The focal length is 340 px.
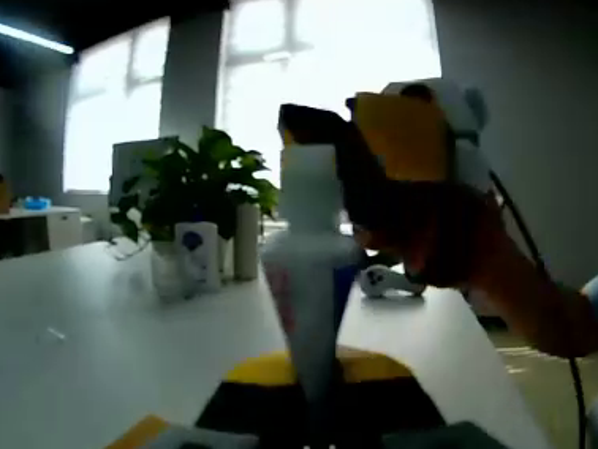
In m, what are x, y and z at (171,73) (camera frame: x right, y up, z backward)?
(-1.233, 1.406, -2.755)

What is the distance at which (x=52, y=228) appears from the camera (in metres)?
2.372

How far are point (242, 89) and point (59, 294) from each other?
2459mm

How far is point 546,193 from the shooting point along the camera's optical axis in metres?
1.892

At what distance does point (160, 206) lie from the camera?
0.724 m

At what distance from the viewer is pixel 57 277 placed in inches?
23.94

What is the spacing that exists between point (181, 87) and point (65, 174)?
213.6cm

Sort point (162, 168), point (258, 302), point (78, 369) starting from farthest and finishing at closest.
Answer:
1. point (162, 168)
2. point (258, 302)
3. point (78, 369)

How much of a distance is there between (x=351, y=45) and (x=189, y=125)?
1543 mm

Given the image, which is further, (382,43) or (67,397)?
(382,43)

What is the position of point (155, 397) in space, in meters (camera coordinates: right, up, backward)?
(-0.145, -0.174, -0.278)

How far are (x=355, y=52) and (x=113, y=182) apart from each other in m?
2.371

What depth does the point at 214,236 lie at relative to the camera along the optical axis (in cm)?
64.7

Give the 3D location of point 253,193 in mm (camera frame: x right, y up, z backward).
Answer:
(-112, 76, -814)

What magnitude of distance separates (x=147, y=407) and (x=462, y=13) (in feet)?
9.335

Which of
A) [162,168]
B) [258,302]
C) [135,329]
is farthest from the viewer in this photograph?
[162,168]

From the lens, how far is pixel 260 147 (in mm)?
2617

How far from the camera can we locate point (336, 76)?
237.4 cm

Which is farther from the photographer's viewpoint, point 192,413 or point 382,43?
point 382,43

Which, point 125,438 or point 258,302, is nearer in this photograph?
point 125,438

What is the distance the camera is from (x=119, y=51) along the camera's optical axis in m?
3.004

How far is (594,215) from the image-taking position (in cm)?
174.3

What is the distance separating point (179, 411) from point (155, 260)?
0.376 m
